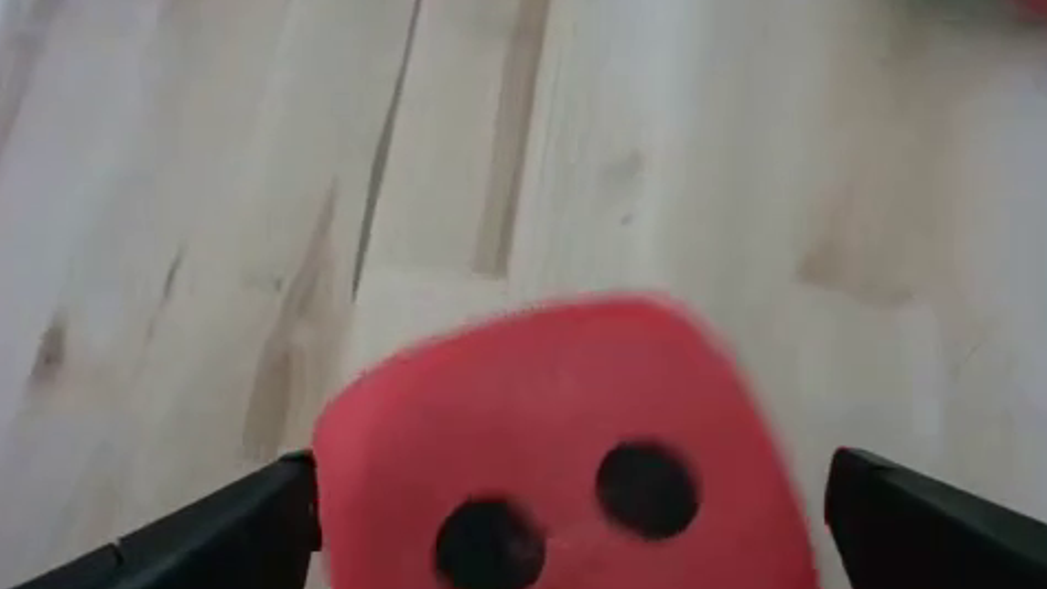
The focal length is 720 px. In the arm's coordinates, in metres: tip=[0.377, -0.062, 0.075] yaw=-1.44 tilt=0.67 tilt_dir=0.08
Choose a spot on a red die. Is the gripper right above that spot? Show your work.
Red die: pixel (569, 548)
Spot straight below the gripper: (579, 479)
Offset right in the picture: about -0.002 m
Offset up in the picture: about -0.010 m
Picture right, in the arm's axes = (cos(yaw), sin(yaw)) = (cos(-1.44), sin(-1.44)) = (0.130, -0.991)
Picture up, in the arm's axes = (-sin(yaw), cos(yaw)) = (0.991, 0.130)
Move = offset right * picture right + offset up * picture up = -0.002 * (0.130, -0.991) + (-0.010) * (0.991, 0.130) = (-0.010, 0.001) m
Goal = tip + move = (0.377, -0.062) + (-0.010, 0.001) = (0.367, -0.061) m
Distance to move = sqrt((-0.010)^2 + 0.001^2) = 0.010 m
Lined up (within 0.02 m)? 0.010 < 0.02, so yes
